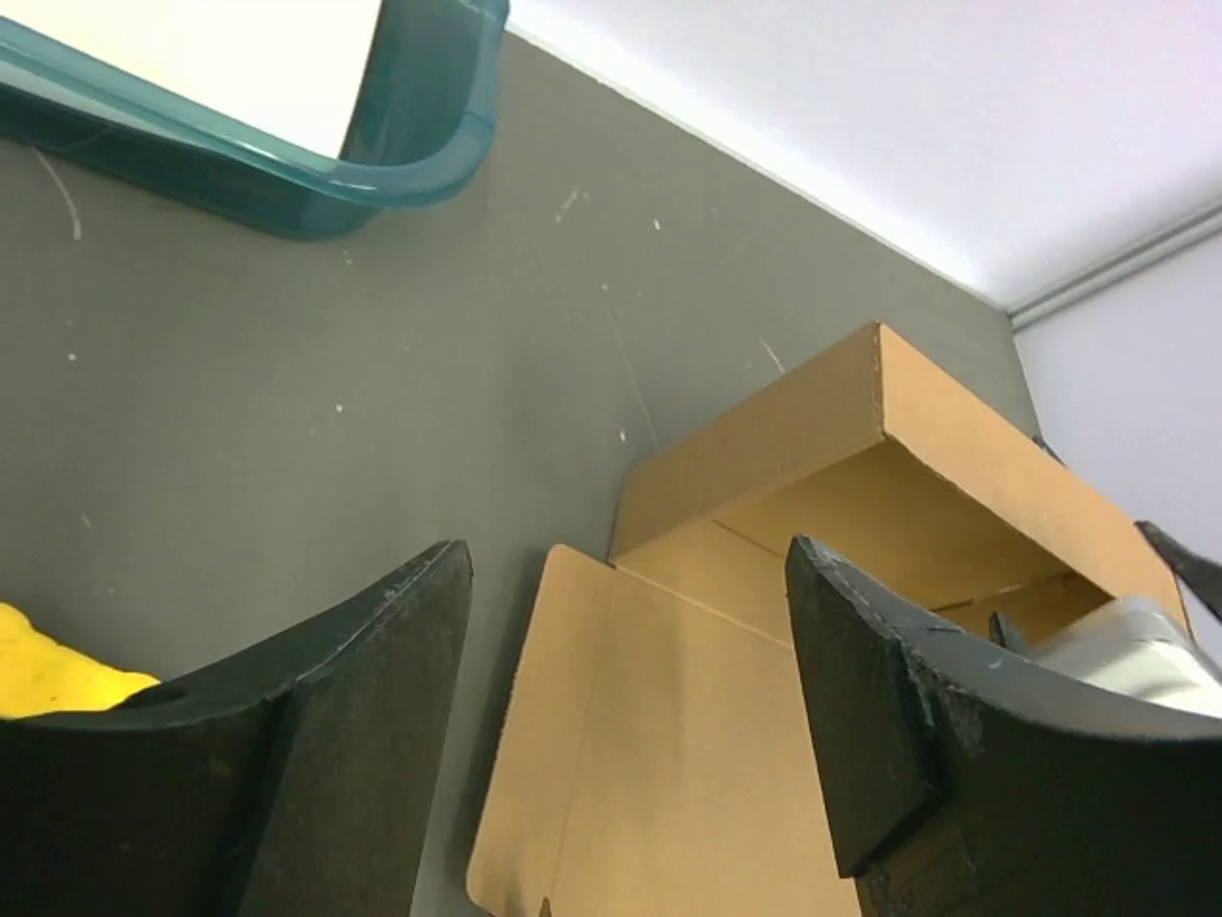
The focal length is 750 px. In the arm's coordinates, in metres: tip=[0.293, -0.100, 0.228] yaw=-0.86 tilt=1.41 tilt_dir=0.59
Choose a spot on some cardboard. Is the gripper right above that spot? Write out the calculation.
Cardboard: at (655, 791)
Where the gripper would land: (323, 710)
Error right in the image: about 0.170 m
Error up in the image: about -0.021 m
Image right, in the arm's axes = (cos(yaw), sin(yaw)) = (cos(-0.86), sin(-0.86)) = (0.652, -0.758)
Image up, in the arm's axes = (-sin(yaw), cos(yaw)) = (0.758, 0.652)
Move = error right * image right + error up * image up = 0.170 * (0.652, -0.758) + (-0.021) * (0.758, 0.652) = (0.095, -0.143) m
New position = tip + move = (0.293, -0.100) + (0.095, -0.143) = (0.388, -0.243) m
Length of the move = sqrt(0.095^2 + (-0.143)^2) = 0.172 m
Lined up (within 0.02 m)? 0.172 >= 0.02, so no
